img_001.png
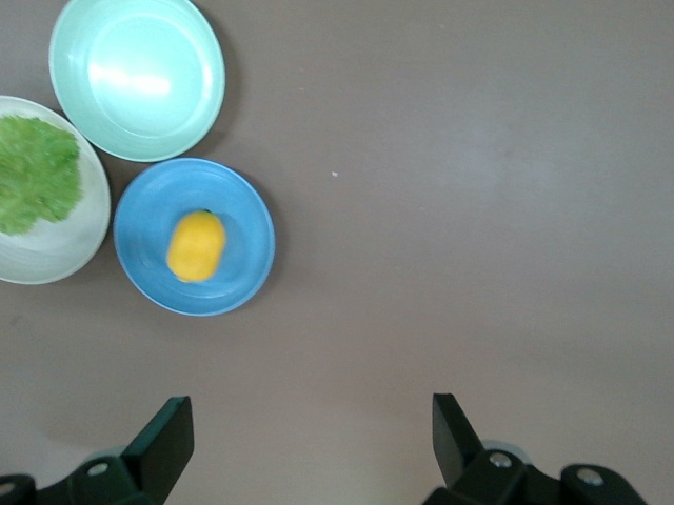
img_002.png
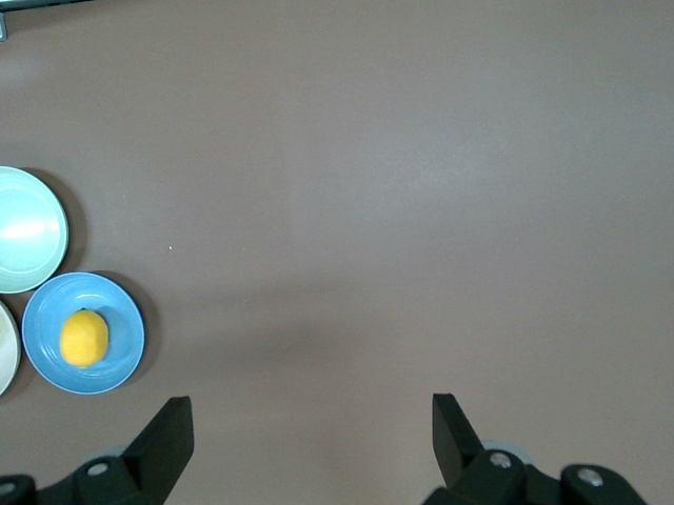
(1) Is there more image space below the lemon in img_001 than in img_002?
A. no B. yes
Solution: B
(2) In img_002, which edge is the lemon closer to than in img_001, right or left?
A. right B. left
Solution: B
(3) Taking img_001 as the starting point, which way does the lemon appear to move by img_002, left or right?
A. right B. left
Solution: B
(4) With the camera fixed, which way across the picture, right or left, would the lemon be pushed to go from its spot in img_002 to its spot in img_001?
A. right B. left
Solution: A
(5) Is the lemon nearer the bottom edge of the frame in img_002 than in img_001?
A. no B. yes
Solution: B
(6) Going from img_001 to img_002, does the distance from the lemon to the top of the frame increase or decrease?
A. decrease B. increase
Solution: B
